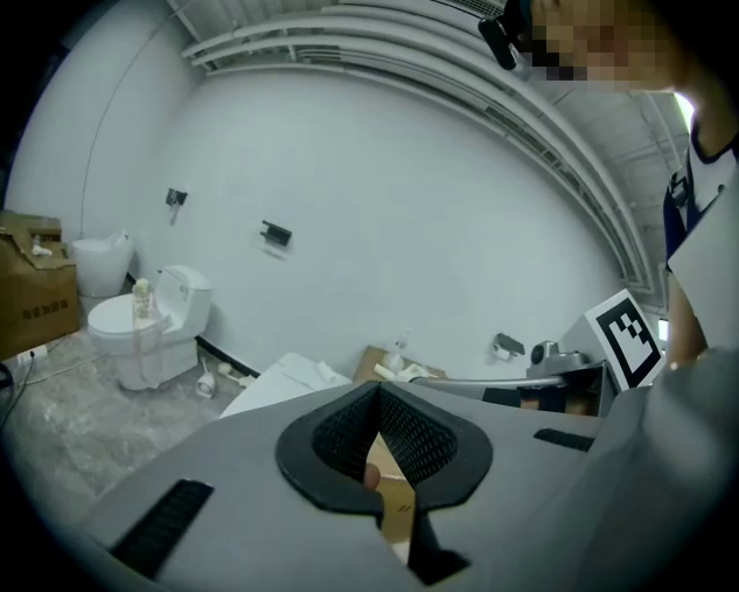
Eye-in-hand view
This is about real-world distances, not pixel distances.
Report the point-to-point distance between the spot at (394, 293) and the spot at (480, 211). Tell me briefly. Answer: Estimated: 81 centimetres.
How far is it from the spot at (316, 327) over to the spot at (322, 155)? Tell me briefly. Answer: ~112 centimetres
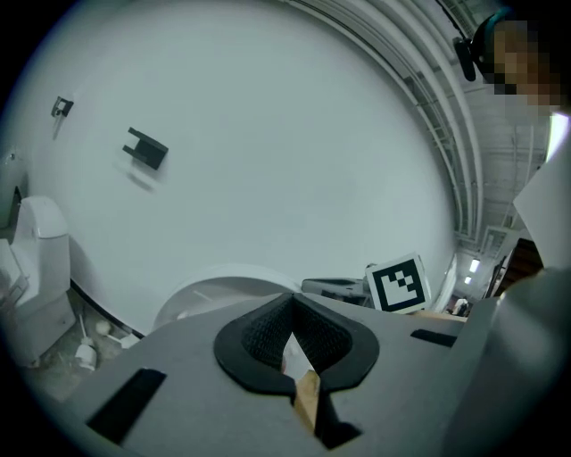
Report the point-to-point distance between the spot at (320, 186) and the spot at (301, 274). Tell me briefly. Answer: Estimated: 43 centimetres.
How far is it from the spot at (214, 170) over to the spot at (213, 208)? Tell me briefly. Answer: ~14 centimetres
